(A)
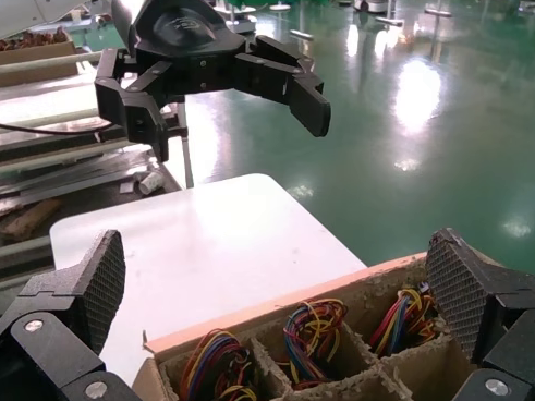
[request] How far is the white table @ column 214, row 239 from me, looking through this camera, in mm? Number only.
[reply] 1087
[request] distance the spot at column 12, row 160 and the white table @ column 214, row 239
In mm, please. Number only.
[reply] 673
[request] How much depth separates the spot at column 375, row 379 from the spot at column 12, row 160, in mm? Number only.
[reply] 875
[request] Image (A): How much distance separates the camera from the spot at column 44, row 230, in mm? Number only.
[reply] 1642
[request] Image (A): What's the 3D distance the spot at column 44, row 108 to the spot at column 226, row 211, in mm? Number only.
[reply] 803
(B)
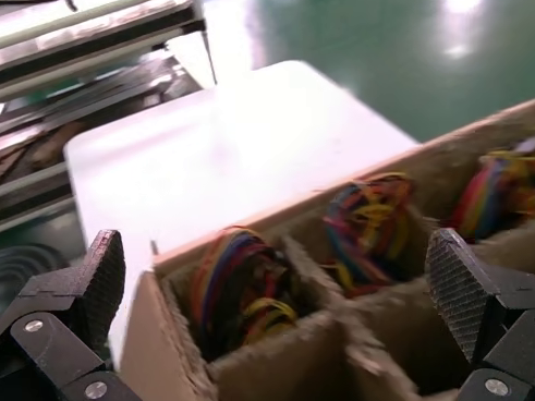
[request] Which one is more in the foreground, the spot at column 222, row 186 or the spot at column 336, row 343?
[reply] spot at column 336, row 343
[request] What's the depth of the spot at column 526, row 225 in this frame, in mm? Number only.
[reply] 340
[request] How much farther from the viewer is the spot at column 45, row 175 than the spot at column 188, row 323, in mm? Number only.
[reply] 1072
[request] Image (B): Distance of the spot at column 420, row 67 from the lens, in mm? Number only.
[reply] 2675
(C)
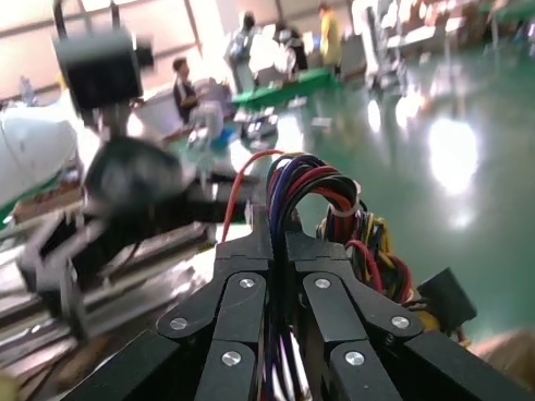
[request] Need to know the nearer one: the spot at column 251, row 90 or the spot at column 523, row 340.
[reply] spot at column 523, row 340
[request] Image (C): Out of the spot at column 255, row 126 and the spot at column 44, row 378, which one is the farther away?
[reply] spot at column 255, row 126
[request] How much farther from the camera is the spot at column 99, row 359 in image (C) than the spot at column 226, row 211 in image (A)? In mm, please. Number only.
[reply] 456
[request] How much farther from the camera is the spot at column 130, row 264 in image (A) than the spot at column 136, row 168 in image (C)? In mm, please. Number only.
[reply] 695
